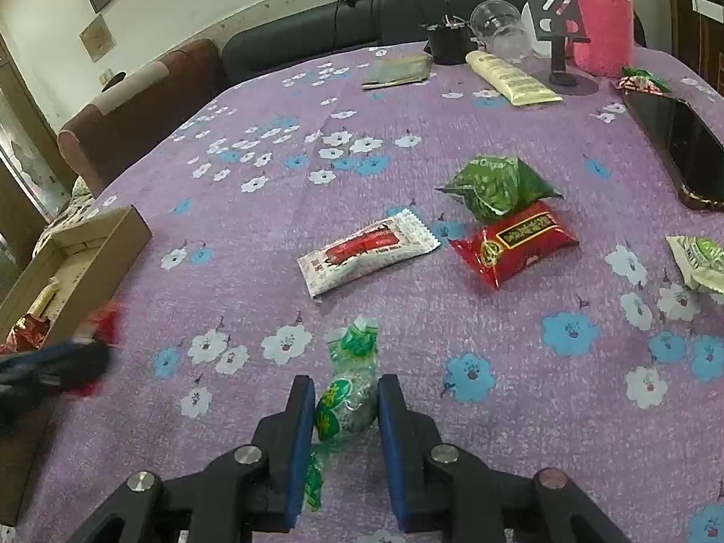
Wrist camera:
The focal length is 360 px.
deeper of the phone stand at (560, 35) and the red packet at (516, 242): phone stand
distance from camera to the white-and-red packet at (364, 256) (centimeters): 18.1
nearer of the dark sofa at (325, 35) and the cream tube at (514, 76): cream tube
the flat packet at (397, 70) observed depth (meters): 0.393
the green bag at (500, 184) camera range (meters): 0.159
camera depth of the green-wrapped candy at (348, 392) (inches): 4.4
